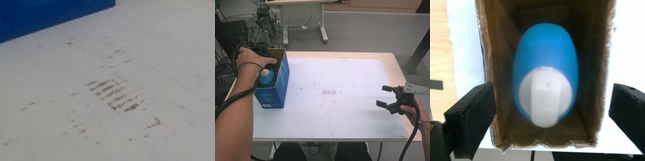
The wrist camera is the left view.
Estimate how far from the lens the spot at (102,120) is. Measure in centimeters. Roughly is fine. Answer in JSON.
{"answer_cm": 33}
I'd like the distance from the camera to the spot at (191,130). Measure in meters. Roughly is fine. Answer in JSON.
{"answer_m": 0.30}
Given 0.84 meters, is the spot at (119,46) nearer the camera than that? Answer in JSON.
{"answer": true}
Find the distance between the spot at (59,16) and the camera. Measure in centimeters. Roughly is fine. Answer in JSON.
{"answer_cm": 55}
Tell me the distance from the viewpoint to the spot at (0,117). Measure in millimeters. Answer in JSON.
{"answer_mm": 359}
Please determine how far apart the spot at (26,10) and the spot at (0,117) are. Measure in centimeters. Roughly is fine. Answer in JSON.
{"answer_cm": 21}
